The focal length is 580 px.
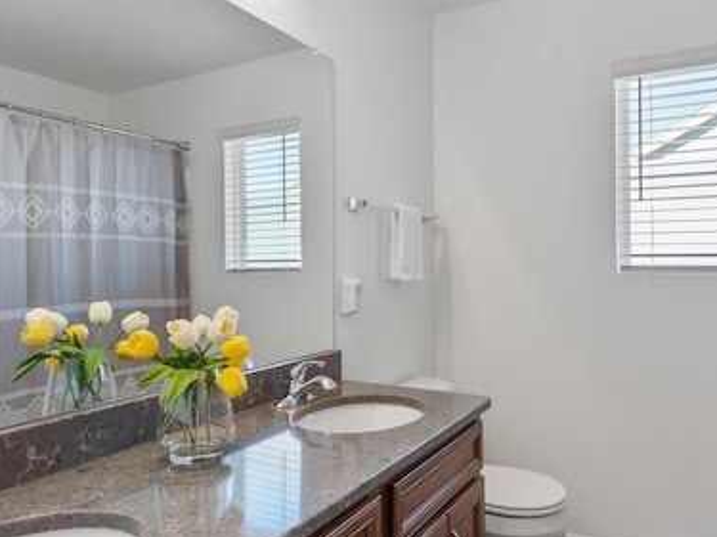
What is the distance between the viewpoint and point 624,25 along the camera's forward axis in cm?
228

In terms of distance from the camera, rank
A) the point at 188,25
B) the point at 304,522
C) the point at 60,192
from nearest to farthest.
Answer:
the point at 304,522
the point at 60,192
the point at 188,25

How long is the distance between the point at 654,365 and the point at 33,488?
2113mm

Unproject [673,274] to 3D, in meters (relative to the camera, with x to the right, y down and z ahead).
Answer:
(1.24, 0.02, 2.21)

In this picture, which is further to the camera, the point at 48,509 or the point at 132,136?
the point at 132,136

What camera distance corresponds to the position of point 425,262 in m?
2.66

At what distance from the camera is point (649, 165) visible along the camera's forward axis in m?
2.26

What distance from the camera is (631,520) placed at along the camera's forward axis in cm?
231

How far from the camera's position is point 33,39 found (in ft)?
3.92

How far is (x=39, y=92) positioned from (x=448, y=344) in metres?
1.99

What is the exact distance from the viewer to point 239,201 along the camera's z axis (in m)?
1.65

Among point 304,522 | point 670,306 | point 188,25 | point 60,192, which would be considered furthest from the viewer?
point 670,306

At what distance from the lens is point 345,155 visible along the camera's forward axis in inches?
82.1

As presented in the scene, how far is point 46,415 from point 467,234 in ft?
6.21

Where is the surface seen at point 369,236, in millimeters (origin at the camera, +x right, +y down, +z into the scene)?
(49, -126, 2231)

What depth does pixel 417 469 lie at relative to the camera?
4.42 feet

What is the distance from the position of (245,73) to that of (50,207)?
0.70 m

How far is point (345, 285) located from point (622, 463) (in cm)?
136

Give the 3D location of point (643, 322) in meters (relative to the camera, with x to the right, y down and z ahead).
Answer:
(1.15, 0.21, 2.27)

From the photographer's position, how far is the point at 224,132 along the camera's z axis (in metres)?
1.60

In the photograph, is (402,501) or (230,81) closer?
(402,501)

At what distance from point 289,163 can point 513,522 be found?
4.52 ft

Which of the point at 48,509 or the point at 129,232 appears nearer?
the point at 48,509
